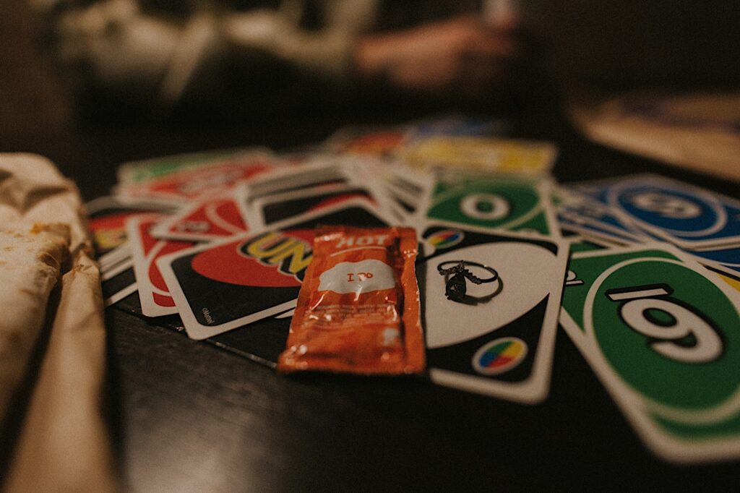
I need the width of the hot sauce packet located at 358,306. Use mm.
44 millimetres
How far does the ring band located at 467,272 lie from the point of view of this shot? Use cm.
16.4 centimetres
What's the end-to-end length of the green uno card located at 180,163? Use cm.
8.8 centimetres
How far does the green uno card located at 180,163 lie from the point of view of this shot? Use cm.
29.6 centimetres
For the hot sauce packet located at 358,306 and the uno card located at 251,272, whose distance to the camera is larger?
The uno card
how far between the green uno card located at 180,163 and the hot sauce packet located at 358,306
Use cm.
19.1 centimetres
